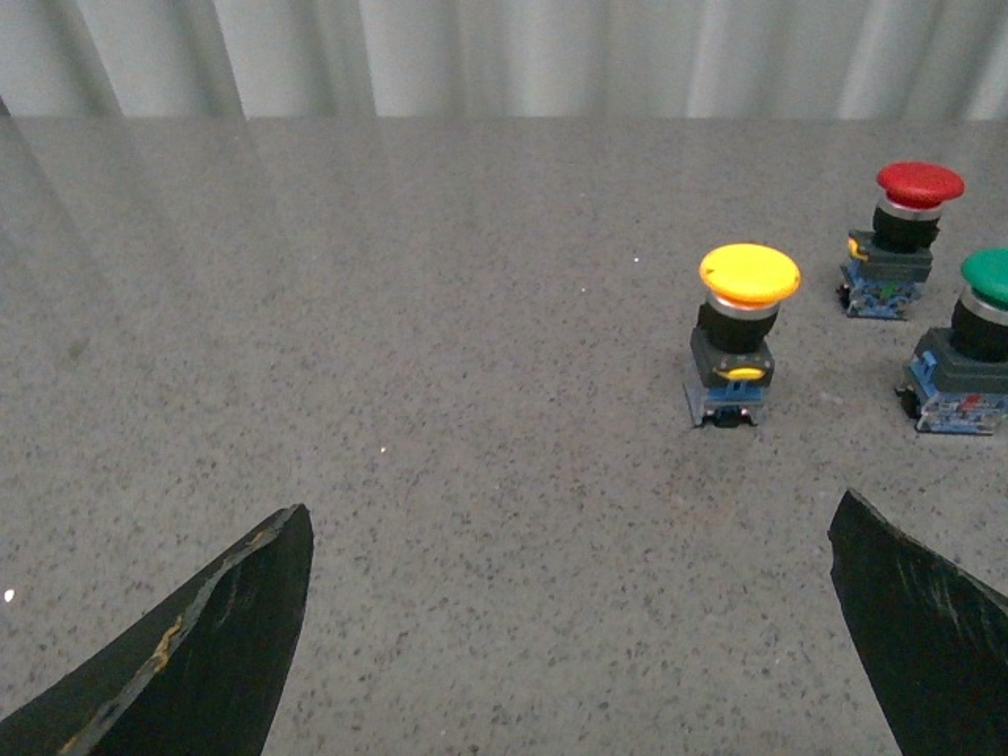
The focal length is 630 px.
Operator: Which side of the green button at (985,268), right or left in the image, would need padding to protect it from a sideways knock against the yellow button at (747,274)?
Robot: left
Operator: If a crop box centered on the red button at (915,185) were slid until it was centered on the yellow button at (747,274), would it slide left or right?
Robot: left
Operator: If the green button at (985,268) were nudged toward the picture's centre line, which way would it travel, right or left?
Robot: left
